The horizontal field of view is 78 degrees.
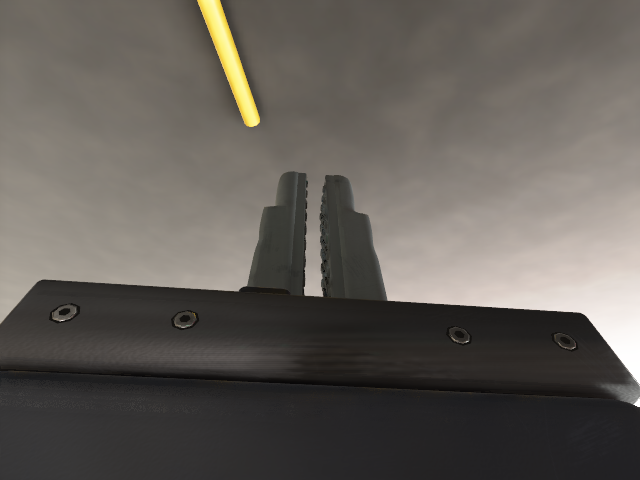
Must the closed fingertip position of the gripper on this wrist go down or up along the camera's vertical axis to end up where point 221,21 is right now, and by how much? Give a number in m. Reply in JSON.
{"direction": "up", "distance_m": 0.108}

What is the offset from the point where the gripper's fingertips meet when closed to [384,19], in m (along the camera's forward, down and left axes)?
(0.070, -0.112, -0.041)

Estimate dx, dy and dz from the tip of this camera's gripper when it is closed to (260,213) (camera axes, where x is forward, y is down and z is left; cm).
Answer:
(24.6, -0.9, 5.9)

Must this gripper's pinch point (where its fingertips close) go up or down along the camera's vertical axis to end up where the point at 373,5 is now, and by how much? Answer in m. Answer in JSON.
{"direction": "up", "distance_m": 0.117}

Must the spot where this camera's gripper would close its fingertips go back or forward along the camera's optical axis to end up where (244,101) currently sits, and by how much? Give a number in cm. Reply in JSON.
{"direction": "forward", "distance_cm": 11.0}

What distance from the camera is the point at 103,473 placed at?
4.8 cm

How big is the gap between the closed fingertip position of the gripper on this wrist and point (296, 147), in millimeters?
174

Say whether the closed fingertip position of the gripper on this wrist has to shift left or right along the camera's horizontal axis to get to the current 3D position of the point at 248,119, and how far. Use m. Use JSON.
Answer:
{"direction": "left", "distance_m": 0.050}

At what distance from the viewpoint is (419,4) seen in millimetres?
225

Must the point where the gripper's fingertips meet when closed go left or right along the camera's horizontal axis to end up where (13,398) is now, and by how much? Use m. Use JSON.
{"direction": "left", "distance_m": 0.040}

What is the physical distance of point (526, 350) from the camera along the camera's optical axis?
0.237 ft

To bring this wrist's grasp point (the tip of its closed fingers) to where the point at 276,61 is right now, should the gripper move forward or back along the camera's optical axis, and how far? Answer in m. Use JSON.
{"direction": "forward", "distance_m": 0.096}

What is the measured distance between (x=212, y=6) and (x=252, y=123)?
8.4 cm

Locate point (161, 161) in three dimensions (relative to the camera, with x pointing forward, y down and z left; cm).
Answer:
(34.5, -6.9, 13.9)

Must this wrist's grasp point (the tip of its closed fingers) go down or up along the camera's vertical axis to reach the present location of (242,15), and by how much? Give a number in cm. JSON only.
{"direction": "up", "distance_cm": 11.5}

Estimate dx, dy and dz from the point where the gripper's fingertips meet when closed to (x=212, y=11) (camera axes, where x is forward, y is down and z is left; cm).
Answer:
(5.8, -11.0, 5.8)

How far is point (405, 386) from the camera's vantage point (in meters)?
0.065

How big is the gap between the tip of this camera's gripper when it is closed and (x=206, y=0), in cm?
13.8
